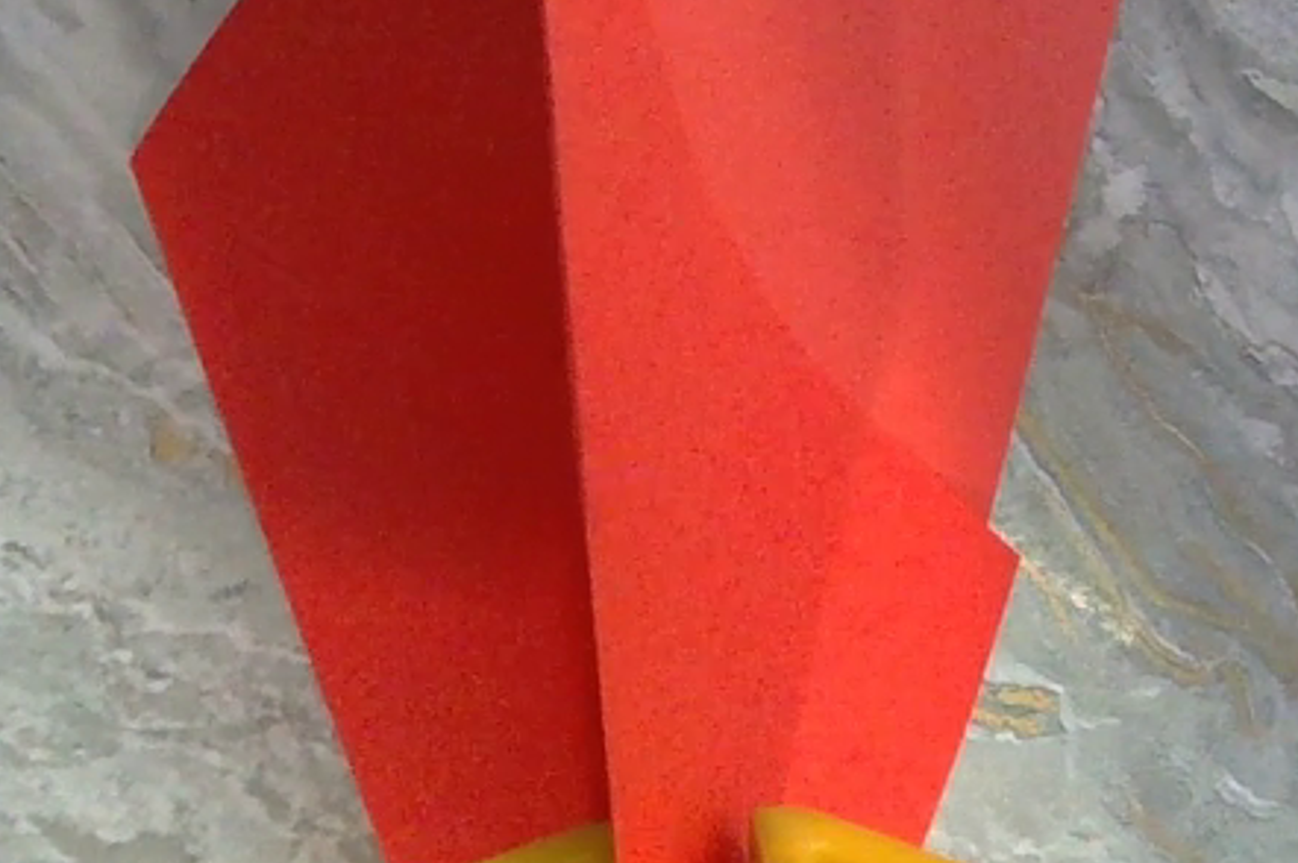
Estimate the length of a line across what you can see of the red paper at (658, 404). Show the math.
Physical size ≈ 8.7 cm
Edges: (193, 319), (995, 467)
Size in pixels = sqrt((995 - 193)^2 + (467 - 319)^2) = 816 px
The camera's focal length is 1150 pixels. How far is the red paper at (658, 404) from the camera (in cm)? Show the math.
Distance from the camera = focal length * physical size / size in pixels = 1150 * 8.7 / 816 = 12.3 cm
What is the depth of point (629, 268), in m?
0.11
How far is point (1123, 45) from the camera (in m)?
0.16
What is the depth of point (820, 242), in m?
0.13
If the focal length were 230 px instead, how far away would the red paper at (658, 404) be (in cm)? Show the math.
Distance from the camera = focal length * physical size / size in pixels = 230 * 8.7 / 816 = 2.5 cm
